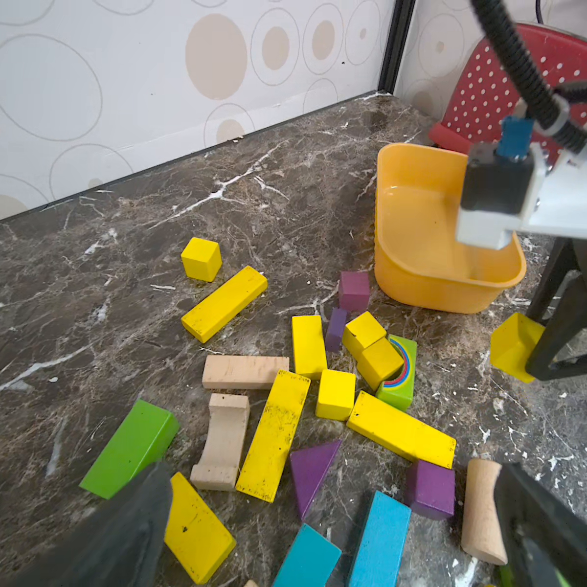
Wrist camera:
<question>With the yellow cube at column 201, row 258 as the goal, is the required motion of the purple block at column 430, row 482 to the left or to the right in the image? Answer in JSON.</question>
<answer>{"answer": "left"}</answer>
<question>Is the purple block at column 430, row 482 too wide for the robot's fingers, which open to 7 cm? Answer in JSON.</question>
<answer>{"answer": false}</answer>
<question>If the robot picked up the yellow cube at column 201, row 258 and carried it over to the purple block at column 430, row 482, would it move up or down in the image? Answer in JSON.</question>
<answer>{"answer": "down"}</answer>
